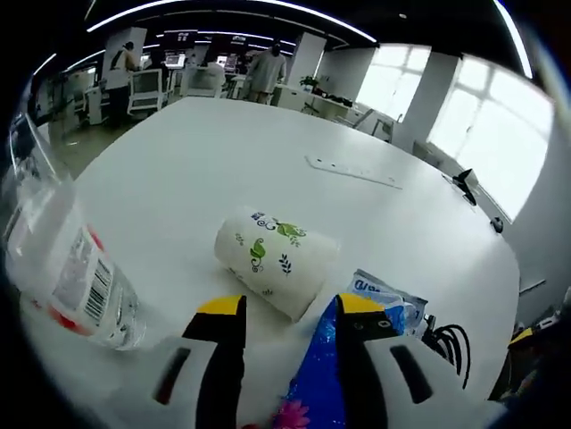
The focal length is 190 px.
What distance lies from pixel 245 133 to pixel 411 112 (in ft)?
10.96

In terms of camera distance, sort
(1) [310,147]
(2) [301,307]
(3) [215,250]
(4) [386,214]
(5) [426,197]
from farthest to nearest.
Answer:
(5) [426,197] > (1) [310,147] > (4) [386,214] > (3) [215,250] > (2) [301,307]

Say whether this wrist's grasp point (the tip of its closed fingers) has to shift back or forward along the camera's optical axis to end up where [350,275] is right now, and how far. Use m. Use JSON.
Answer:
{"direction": "forward", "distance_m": 0.068}

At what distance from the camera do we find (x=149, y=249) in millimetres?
144

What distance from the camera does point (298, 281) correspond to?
0.366ft

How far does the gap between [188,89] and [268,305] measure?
257.1 centimetres

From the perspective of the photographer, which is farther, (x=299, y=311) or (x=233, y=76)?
(x=233, y=76)

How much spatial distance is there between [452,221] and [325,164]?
459mm

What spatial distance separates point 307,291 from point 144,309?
0.437 feet

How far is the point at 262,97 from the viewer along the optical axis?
229.5 cm

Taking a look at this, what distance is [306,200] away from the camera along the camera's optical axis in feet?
0.90

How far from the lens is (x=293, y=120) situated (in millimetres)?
639

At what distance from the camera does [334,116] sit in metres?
3.09

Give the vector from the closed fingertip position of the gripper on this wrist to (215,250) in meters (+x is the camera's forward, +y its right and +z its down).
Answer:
(0.013, -0.057, -0.022)

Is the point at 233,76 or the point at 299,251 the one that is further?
the point at 233,76

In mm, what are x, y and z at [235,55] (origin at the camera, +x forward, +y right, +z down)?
(2097, -871, -2484)

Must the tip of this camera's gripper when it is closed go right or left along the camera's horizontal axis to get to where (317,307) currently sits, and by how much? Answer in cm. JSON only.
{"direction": "right", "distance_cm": 2.6}

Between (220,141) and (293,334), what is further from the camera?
(220,141)

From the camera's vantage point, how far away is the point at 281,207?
246 mm

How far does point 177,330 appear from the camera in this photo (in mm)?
104

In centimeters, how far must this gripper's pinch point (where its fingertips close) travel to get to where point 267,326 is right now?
4.3

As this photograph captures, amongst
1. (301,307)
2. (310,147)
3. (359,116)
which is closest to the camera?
(301,307)

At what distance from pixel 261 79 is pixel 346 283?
8.749 feet

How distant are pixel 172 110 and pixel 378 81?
4448 millimetres

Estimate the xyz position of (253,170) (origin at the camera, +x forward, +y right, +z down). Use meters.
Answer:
(0.296, -0.061, -0.071)

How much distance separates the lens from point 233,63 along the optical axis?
2.18 metres

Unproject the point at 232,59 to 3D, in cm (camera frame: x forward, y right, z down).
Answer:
(212.4, -92.8, -243.0)
